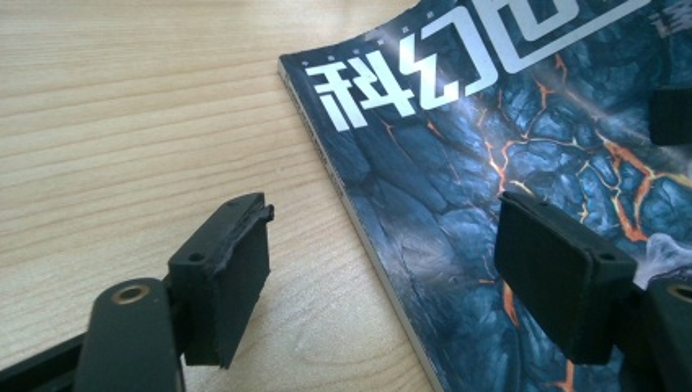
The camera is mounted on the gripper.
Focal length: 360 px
From the lens, pixel (278, 324) is about 11.2 cm away.
From the lens, pixel (242, 61) is about 17.4 cm away.
From the lens, pixel (106, 20) is about 17.2 cm away.
